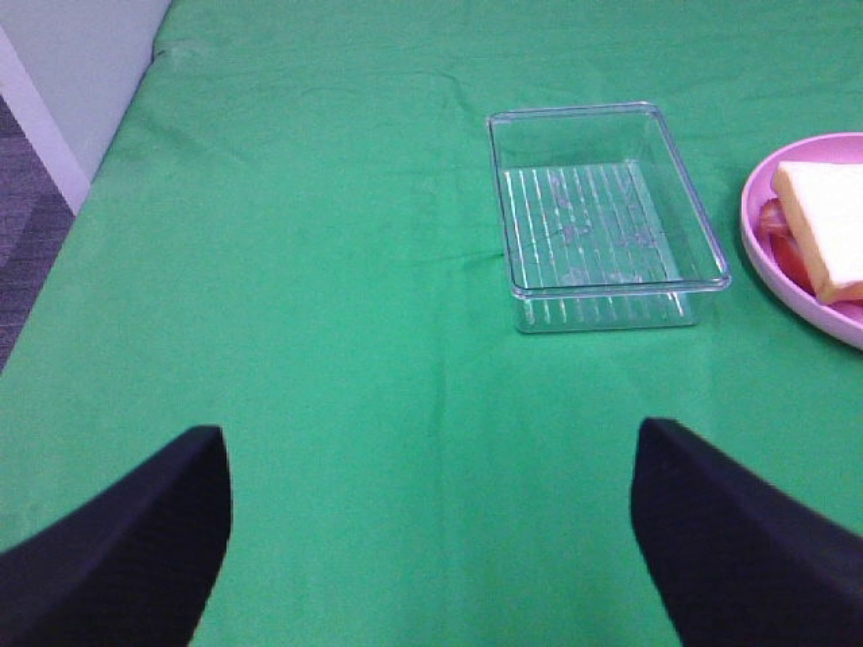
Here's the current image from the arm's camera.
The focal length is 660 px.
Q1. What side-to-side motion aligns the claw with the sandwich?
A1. In the left-right direction, the sandwich is displaced from the claw by 251 mm right.

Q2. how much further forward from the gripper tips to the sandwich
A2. In the gripper's forward direction, the gap from the tips to the sandwich measures 298 mm.

